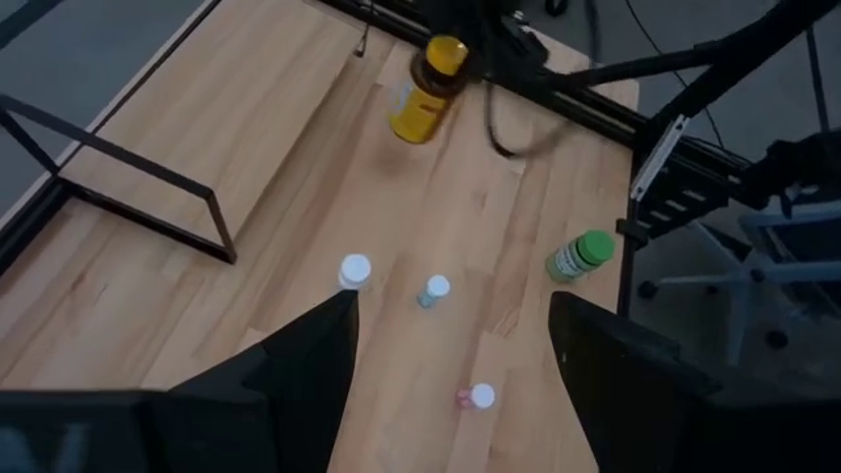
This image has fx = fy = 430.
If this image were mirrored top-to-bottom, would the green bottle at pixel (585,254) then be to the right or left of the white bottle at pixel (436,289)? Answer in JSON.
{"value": "right"}
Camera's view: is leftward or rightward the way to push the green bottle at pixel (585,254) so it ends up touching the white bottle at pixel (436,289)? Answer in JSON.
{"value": "leftward"}
